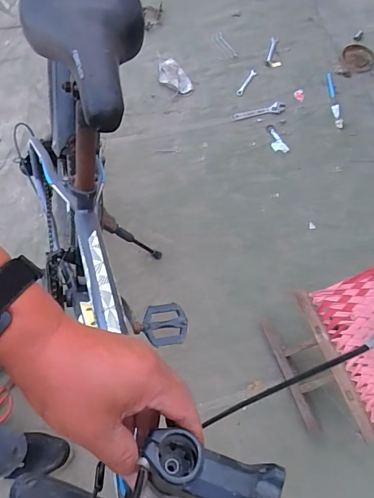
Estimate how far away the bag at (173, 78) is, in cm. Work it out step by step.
Edge pixels: (162, 60), (185, 94)
Actual span across the line of sight: about 14.5 cm
Apparent span = sqrt((185 - 162)^2 + (94 - 60)^2) = 41 px
Focal length: about 390 px
Depth = focal length * actual span / apparent span = 390 * 14.5 / 41 = 137.9 cm
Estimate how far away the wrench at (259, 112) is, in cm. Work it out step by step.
Edge pixels: (233, 120), (285, 105)
Actual span across the line of sight: about 18.2 cm
Apparent span = sqrt((285 - 233)^2 + (120 - 105)^2) = 54 px
Depth = focal length * actual span / apparent span = 390 * 18.2 / 54 = 131.4 cm
